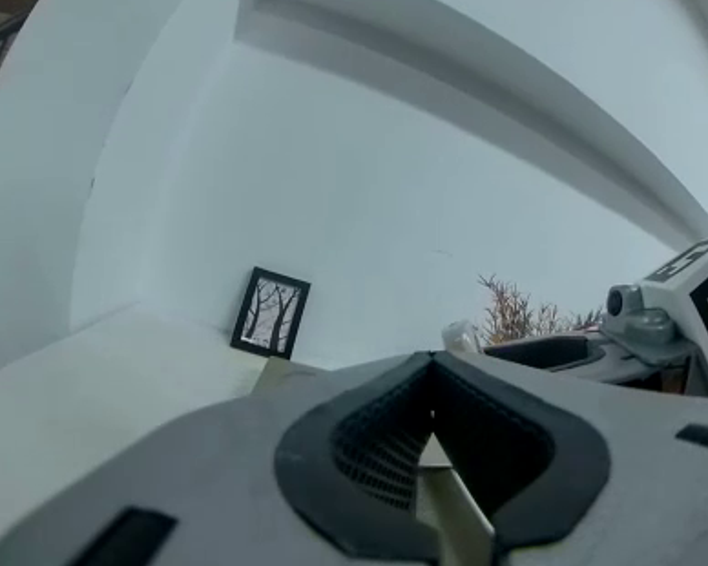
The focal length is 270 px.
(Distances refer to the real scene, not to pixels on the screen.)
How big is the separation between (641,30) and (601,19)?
30.5cm

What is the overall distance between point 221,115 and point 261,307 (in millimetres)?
383

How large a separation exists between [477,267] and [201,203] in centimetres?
60.1

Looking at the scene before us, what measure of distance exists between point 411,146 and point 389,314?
366 mm

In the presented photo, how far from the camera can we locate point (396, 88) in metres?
0.501

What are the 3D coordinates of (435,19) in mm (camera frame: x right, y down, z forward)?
(132, -514, 370)

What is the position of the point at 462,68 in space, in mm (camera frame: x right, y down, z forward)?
(236, -504, 487)

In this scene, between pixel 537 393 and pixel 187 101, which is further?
pixel 187 101

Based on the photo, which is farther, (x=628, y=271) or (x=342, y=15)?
(x=628, y=271)

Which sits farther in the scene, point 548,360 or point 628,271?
point 628,271

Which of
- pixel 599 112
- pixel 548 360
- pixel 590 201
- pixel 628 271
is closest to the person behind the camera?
pixel 548 360

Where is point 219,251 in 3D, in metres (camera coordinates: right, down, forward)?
(-0.262, -0.054, 0.536)

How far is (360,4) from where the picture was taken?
40.0 centimetres

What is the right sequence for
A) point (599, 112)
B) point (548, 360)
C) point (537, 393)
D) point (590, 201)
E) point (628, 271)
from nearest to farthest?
point (537, 393) → point (548, 360) → point (599, 112) → point (590, 201) → point (628, 271)

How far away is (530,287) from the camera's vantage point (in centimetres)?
62.5

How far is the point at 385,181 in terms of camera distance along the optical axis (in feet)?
1.773

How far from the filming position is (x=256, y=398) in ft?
0.285

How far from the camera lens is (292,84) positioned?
0.483 metres

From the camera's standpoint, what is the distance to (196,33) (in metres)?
0.340

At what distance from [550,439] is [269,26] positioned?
0.745m

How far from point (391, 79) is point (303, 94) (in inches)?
7.68

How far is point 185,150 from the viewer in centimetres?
48.8

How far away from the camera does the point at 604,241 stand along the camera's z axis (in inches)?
25.04
